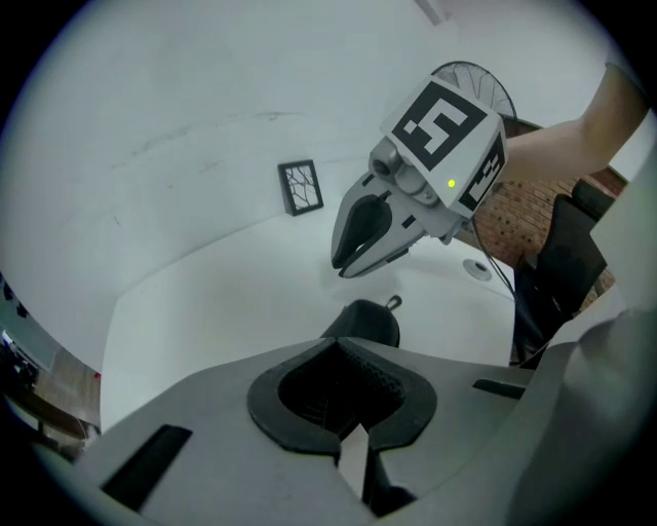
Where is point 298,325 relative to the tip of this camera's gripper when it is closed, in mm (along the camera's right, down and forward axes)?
(-53, 31, 84)

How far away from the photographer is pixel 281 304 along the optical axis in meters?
0.22

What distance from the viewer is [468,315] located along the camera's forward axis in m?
0.18

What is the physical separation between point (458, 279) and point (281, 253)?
344 millimetres

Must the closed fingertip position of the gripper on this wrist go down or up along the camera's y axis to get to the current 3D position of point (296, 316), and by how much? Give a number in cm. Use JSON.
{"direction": "down", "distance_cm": 2.3}

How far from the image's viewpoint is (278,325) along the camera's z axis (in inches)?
7.61

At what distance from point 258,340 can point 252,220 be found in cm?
34.9

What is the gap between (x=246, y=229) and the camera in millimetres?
398

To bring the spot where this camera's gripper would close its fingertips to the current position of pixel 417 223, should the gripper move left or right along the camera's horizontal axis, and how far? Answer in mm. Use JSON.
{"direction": "right", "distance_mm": 64}

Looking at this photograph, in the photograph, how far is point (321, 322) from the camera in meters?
0.20

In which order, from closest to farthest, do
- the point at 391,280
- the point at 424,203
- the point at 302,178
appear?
1. the point at 424,203
2. the point at 391,280
3. the point at 302,178

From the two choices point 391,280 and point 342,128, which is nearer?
point 391,280

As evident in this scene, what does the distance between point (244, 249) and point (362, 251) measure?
290 millimetres

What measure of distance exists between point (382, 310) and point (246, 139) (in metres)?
0.47

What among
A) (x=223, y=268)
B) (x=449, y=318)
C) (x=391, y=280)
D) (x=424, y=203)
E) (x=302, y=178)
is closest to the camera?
(x=424, y=203)

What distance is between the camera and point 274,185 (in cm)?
40.5

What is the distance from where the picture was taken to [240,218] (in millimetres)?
385

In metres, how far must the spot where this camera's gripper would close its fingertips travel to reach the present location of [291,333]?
0.10

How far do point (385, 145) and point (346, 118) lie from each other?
0.52 metres

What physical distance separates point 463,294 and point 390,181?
222 mm

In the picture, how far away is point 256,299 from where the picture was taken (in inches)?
8.88

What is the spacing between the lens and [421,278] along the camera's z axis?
242mm

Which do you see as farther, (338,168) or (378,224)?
(338,168)

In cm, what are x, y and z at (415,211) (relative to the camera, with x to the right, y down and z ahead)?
(6.9, -4.2, 11.8)

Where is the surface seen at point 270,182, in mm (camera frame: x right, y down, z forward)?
(-175, -224, 394)

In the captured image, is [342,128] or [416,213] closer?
[416,213]

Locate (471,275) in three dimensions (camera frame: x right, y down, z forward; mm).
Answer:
(264, 27, 235)
